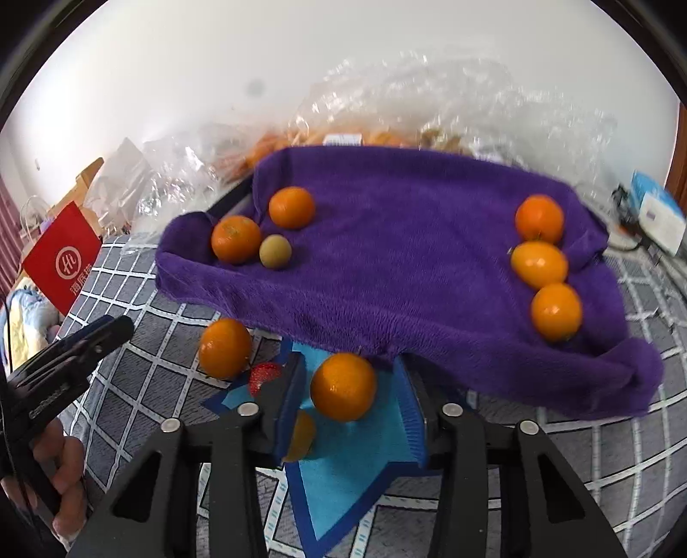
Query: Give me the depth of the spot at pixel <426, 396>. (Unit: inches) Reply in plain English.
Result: The spot at pixel <426, 396> is at a depth of 3.2 in.
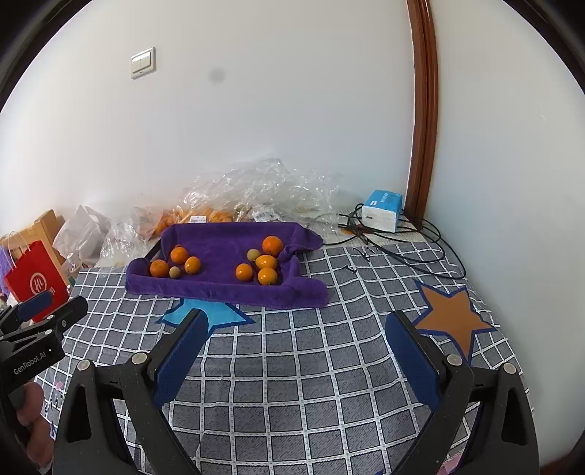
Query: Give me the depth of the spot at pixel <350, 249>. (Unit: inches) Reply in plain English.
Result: The spot at pixel <350, 249> is at a depth of 18.2 in.
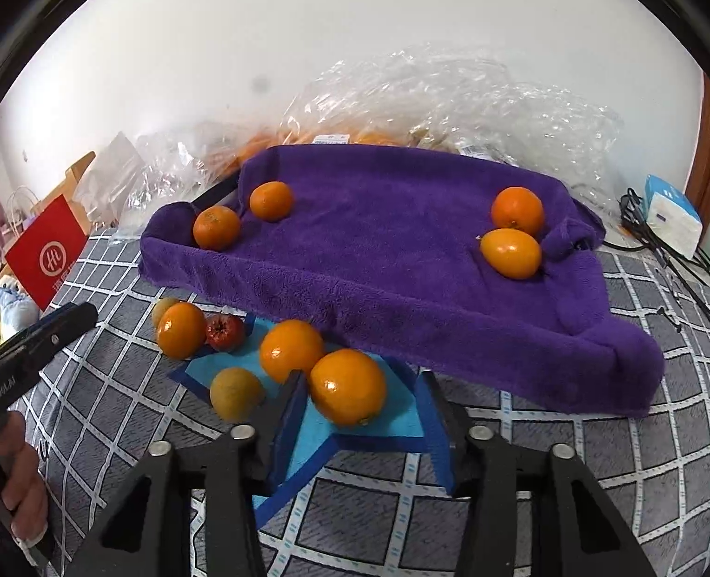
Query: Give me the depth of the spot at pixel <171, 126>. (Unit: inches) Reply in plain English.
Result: The spot at pixel <171, 126> is at a depth of 18.2 in.
